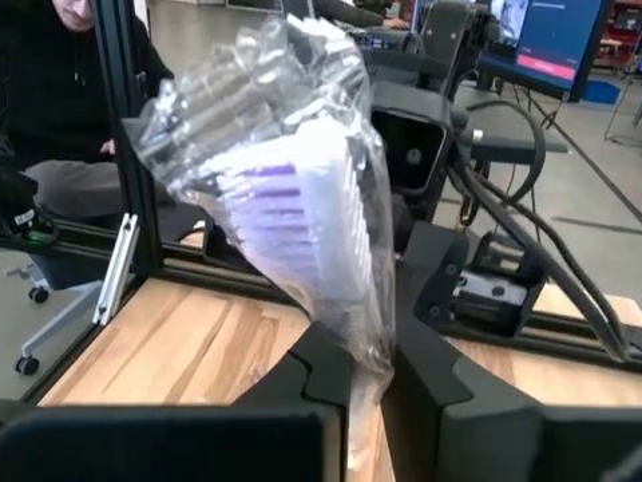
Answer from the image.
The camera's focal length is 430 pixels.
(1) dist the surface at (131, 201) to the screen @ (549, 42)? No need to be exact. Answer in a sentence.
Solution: The vector from the surface at (131, 201) to the screen @ (549, 42) has a length of 73 centimeters.
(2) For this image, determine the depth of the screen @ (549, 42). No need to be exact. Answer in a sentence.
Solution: From the viewpoint of this photo, the screen @ (549, 42) is 75 centimeters away.
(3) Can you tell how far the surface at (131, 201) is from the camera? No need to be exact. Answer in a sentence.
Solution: The depth at the surface at (131, 201) is 59 centimeters.
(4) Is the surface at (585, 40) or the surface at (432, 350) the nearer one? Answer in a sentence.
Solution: Of the surface at (585, 40) and the surface at (432, 350), the camera is closer to the surface at (432, 350).
